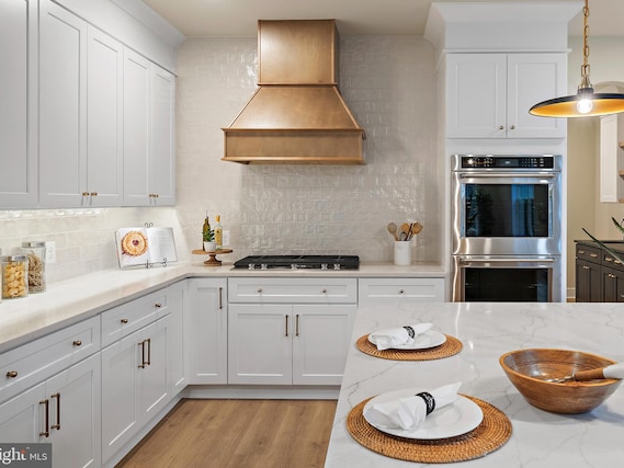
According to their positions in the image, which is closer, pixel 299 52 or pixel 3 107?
pixel 3 107

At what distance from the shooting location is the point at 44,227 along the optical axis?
10.5 feet

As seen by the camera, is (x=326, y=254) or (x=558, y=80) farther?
(x=326, y=254)

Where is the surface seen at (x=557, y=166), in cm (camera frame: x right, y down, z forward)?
(170, -47, 378)

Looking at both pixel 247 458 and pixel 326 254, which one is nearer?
pixel 247 458

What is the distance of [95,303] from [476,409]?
1.94m

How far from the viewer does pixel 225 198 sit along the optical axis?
4474 mm

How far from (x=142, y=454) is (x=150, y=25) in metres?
2.78

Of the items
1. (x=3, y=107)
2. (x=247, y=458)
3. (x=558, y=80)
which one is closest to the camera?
(x=3, y=107)

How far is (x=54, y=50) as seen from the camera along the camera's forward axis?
2715 mm

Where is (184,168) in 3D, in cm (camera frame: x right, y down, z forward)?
(-103, -53, 448)

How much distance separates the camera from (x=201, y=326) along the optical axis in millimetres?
3852

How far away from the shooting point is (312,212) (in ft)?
14.5

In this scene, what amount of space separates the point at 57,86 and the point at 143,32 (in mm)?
1215

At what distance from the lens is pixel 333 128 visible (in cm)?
385

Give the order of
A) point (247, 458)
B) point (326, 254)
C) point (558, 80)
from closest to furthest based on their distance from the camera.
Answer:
1. point (247, 458)
2. point (558, 80)
3. point (326, 254)

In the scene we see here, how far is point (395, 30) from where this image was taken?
4.20 m

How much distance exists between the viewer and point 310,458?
2.95 meters

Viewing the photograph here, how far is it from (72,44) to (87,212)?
115cm

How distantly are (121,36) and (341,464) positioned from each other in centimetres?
317

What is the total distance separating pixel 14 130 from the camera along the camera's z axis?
95.4 inches

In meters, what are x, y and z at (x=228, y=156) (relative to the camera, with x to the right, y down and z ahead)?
(-0.59, -0.55, 3.94)

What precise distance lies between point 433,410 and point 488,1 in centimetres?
317
